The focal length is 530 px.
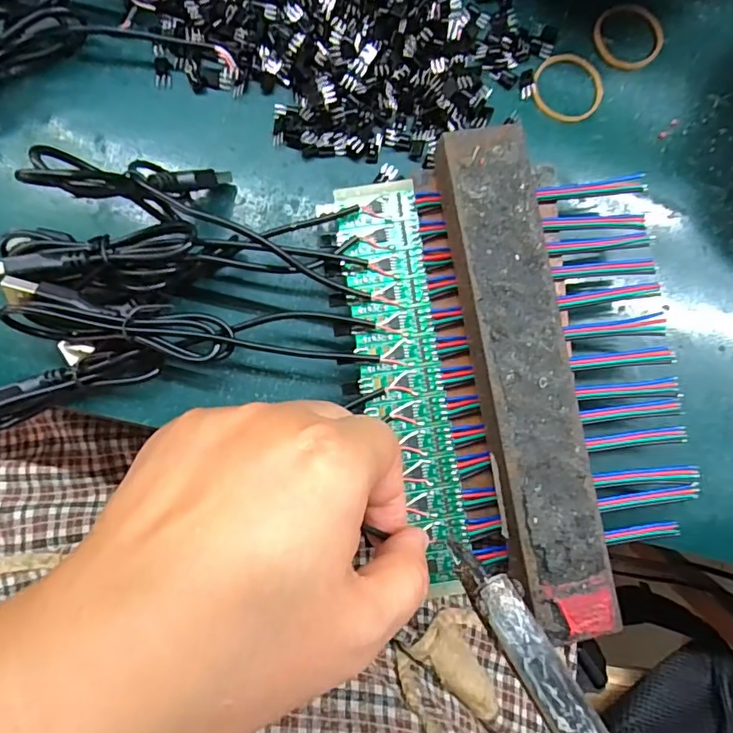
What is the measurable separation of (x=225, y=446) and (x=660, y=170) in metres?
0.23

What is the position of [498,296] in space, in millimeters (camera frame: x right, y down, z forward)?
(49, -26, 196)

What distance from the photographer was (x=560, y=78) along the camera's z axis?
24.6cm

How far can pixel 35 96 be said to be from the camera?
0.23 m

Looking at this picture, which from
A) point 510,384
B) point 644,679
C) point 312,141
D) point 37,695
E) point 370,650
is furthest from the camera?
point 644,679

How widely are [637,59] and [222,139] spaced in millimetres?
194

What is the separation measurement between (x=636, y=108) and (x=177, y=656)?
0.28 metres

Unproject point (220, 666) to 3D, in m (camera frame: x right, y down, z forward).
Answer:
(-0.033, 0.068, 0.119)

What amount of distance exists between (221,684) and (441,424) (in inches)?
4.76

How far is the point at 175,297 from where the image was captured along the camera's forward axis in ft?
0.72

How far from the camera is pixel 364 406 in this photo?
0.21 metres

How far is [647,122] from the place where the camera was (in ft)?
0.81

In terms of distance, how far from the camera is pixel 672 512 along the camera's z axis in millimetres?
229

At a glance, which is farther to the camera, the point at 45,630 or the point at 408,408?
the point at 408,408

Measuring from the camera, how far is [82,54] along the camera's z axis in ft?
0.77

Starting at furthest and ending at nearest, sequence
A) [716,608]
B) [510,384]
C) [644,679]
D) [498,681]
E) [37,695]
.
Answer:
1. [716,608]
2. [644,679]
3. [498,681]
4. [510,384]
5. [37,695]

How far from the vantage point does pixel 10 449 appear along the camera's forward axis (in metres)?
0.32

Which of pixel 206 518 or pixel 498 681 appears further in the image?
pixel 498 681

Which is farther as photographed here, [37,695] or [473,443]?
[473,443]

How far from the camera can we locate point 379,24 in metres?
0.23

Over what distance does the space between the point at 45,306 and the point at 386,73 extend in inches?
6.54

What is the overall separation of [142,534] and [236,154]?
16.8 centimetres

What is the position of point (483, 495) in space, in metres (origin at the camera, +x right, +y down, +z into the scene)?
(0.046, 0.051, 0.207)
